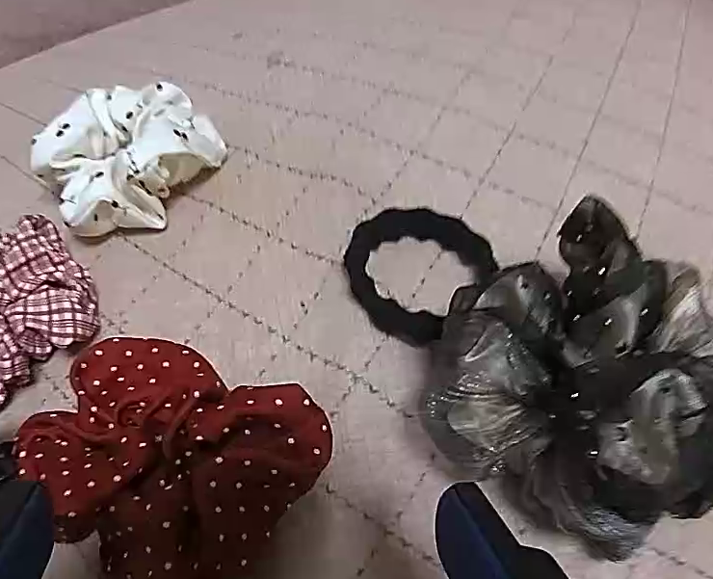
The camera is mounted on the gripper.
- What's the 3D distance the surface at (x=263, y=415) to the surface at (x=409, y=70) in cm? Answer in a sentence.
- That's roughly 21.3 centimeters.
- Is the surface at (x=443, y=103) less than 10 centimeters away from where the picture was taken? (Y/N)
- N
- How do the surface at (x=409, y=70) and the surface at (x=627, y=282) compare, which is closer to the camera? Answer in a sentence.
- It looks like the surface at (x=627, y=282) is nearer.
